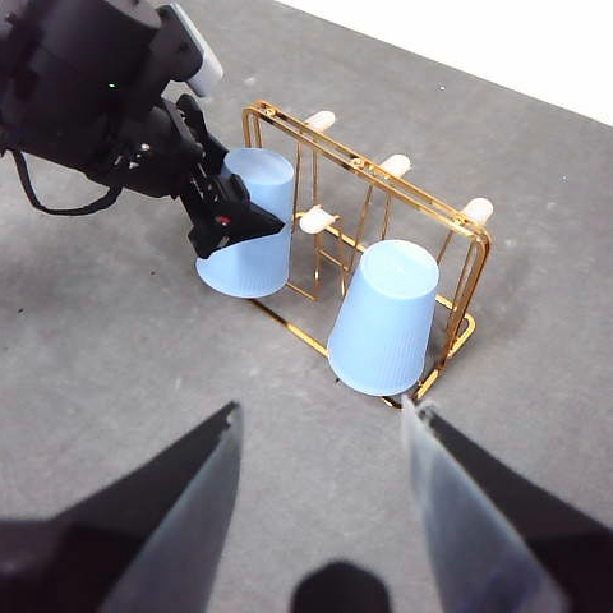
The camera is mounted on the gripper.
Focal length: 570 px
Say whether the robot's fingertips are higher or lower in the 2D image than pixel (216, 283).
lower

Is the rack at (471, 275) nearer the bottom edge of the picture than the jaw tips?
no

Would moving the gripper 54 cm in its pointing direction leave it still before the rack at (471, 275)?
no

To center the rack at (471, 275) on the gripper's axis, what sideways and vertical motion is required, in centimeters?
right by 10.0 cm, down by 5.9 cm

